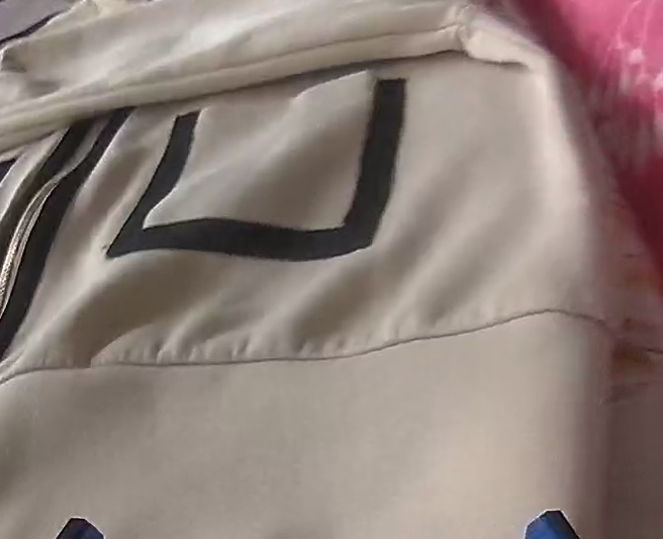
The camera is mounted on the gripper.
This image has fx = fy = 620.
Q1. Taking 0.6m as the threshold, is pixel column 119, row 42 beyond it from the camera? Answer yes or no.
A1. No.

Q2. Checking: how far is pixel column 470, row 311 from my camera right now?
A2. ~0.184m.

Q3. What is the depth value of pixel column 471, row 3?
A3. ~0.296m.

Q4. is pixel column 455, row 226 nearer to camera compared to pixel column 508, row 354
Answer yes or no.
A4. No.

